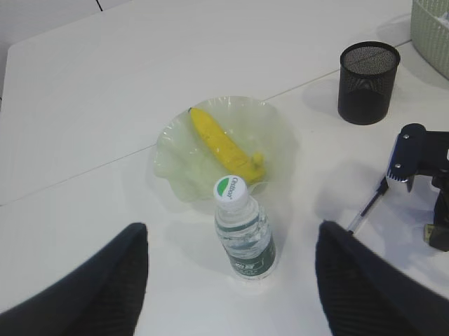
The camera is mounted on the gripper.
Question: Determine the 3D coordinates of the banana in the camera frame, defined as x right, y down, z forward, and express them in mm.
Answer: (31, 16, 489)

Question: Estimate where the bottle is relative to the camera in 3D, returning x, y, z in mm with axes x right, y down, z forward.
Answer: (17, 71, 346)

